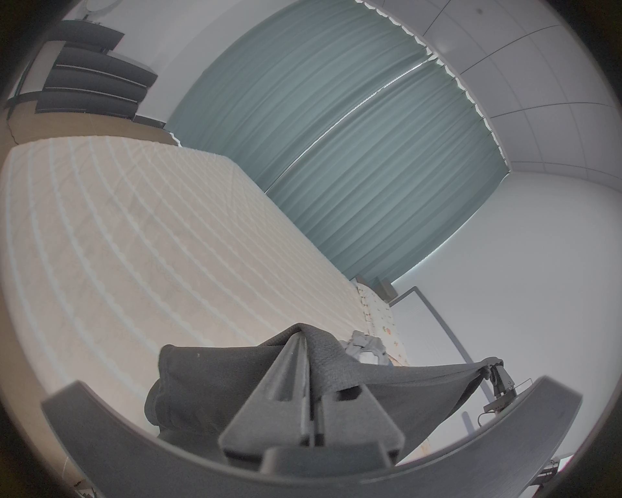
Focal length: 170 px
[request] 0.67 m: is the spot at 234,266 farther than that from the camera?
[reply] No.
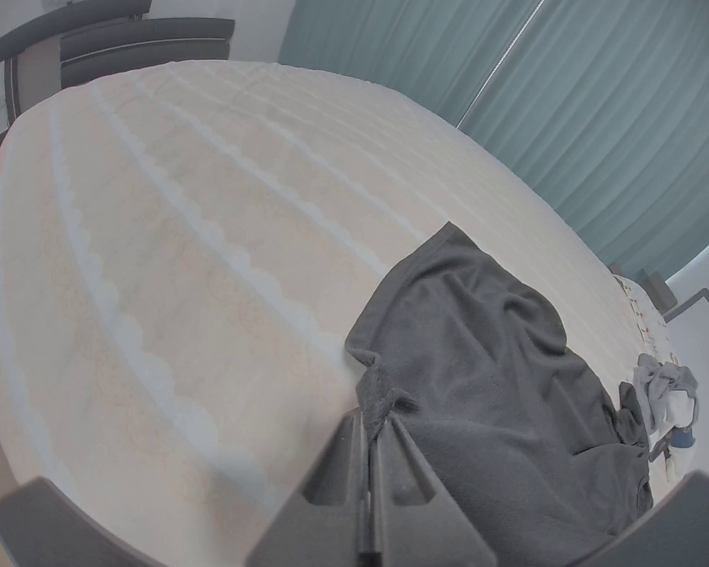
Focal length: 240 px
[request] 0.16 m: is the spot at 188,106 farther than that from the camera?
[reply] Yes.
